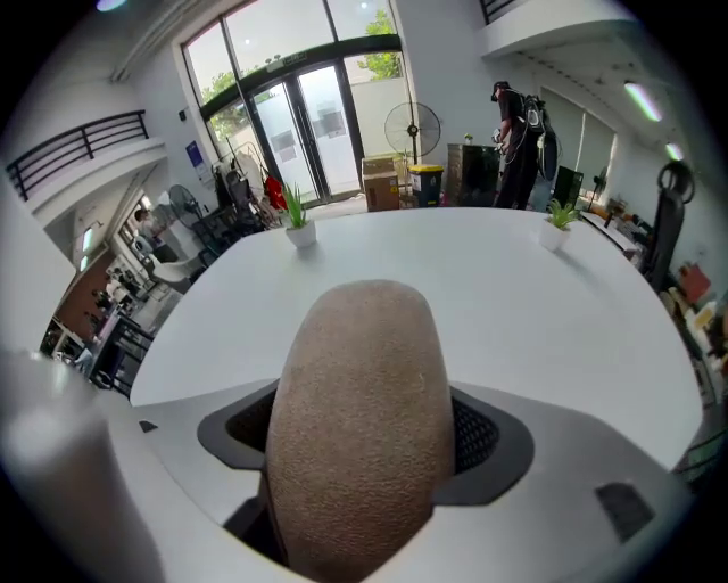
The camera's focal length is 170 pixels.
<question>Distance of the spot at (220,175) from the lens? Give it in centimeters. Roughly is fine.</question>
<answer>206 cm</answer>
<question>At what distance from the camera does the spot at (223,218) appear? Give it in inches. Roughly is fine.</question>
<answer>78 in</answer>
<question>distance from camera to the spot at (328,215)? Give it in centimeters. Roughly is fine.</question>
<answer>265 cm</answer>
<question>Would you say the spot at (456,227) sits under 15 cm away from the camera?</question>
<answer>No</answer>
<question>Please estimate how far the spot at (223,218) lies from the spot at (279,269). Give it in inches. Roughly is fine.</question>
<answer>106 in</answer>
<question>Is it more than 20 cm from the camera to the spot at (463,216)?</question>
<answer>Yes</answer>
